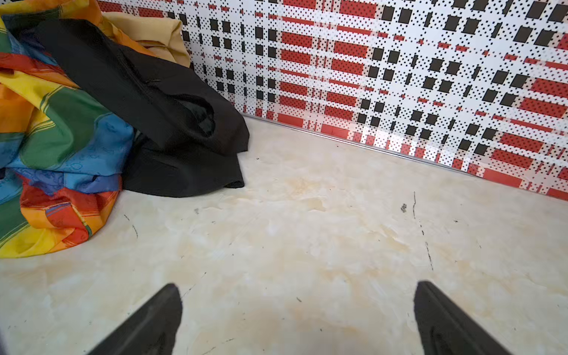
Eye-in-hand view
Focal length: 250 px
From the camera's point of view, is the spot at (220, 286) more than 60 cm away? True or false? false
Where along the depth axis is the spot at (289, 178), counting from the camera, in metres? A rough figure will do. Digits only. 0.43
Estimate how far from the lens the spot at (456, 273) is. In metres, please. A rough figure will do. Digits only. 0.31
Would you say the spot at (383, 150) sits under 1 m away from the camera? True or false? true
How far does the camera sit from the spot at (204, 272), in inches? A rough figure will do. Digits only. 12
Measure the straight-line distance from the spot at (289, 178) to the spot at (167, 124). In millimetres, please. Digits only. 202
